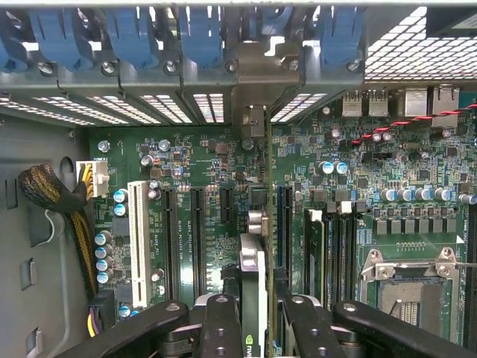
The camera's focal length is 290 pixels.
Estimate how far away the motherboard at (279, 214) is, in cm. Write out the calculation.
True size: about 27.3 cm
Opposite edges: (94, 202), (468, 228)
Apparent size = sqrt((468 - 94)^2 + (228 - 202)^2) = 375 px
Distance from the camera = focal length * true size / apparent size = 290 * 27.3 / 375 = 21.1 cm
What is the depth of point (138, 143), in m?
0.203
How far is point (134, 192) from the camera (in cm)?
19.3
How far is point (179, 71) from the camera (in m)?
0.096
